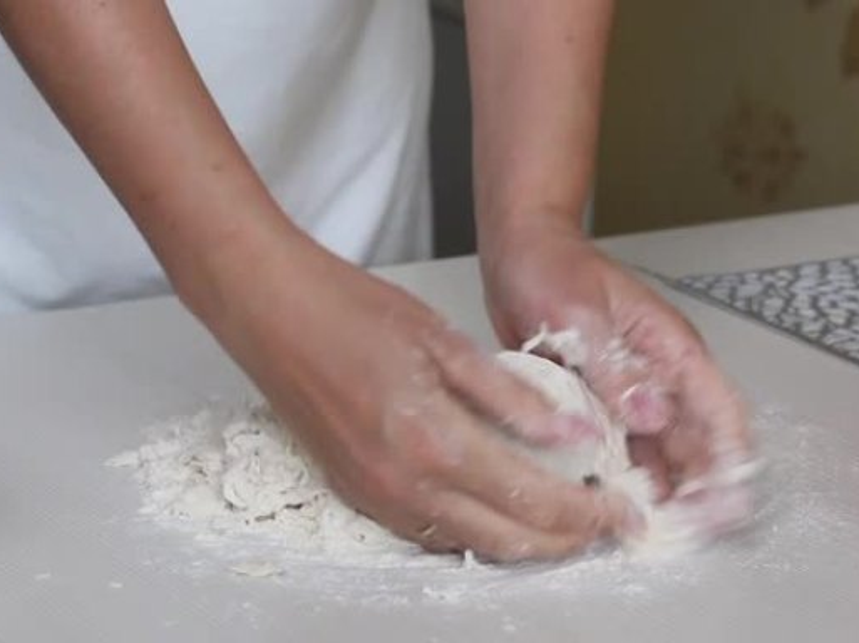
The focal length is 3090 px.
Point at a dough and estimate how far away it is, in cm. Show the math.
Location: (601, 454)
Edges: (518, 352), (678, 551)
Size in pixels = √((678 − 518)² + (551 − 352)²) = 255 px
Physical size ≈ 9.5 cm
Distance from the camera = focal length × physical size ÷ size in pixels = 3090 × 9.5 ÷ 255 = 115.1 cm
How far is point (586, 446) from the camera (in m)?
1.127
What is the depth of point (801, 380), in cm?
131.0
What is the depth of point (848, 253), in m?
1.520
